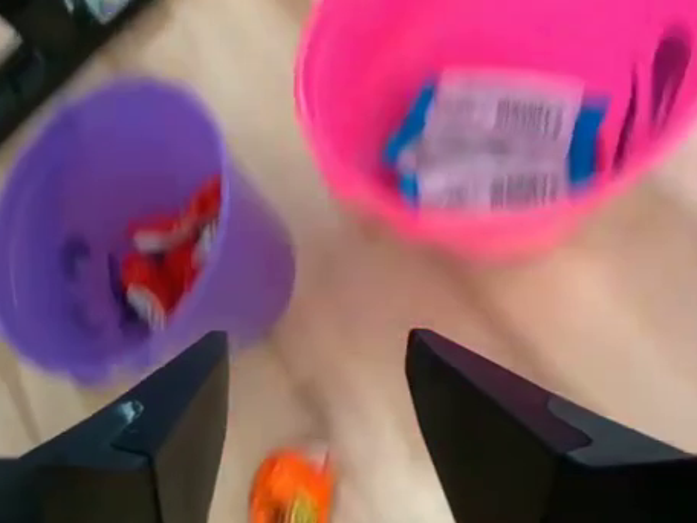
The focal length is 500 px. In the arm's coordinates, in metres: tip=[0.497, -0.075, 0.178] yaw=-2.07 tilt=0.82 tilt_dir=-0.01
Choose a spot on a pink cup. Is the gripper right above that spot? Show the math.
Pink cup: pixel (517, 123)
Going straight down, the gripper lands at: (453, 410)
Error right in the image ≈ 0.051 m
Error up in the image ≈ 0.138 m
Image right, in the arm's axes = (cos(yaw), sin(yaw)) = (cos(-2.07), sin(-2.07)) = (-0.479, -0.878)
Image up, in the arm's axes = (-sin(yaw), cos(yaw)) = (0.878, -0.479)
Move = error right × image right + error up × image up = 0.051 × (-0.479, -0.878) + 0.138 × (0.878, -0.479) = (0.097, -0.111) m
Goal = tip + move = (0.497, -0.075) + (0.097, -0.111) = (0.594, -0.186) m
Distance to move = √(0.097² + (-0.111)²) = 0.147 m
Lined up (within 0.02 m)? 0.147 ≥ 0.02, so no
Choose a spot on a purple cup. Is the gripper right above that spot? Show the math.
Purple cup: pixel (257, 263)
Going straight down, the gripper lands at: (453, 410)
Error right in the image ≈ -0.075 m
Error up in the image ≈ 0.067 m
Image right, in the arm's axes = (cos(yaw), sin(yaw)) = (cos(-2.07), sin(-2.07)) = (-0.479, -0.878)
Image up, in the arm's axes = (-sin(yaw), cos(yaw)) = (0.878, -0.479)
Move = error right × image right + error up × image up = -0.075 × (-0.479, -0.878) + 0.067 × (0.878, -0.479) = (0.095, 0.034) m
Goal = tip + move = (0.497, -0.075) + (0.095, 0.034) = (0.592, -0.041) m
Distance to move = √(0.095² + 0.034²) = 0.101 m
Lined up (within 0.02 m)? 0.101 ≥ 0.02, so no
